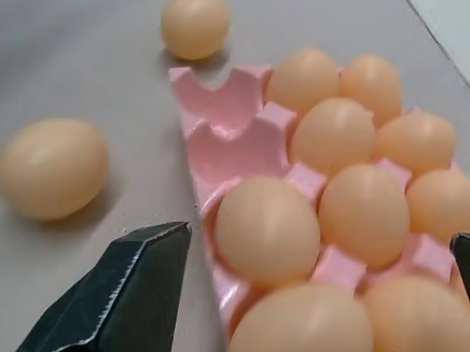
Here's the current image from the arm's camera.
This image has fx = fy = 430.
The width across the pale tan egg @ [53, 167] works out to 46 millimeters.
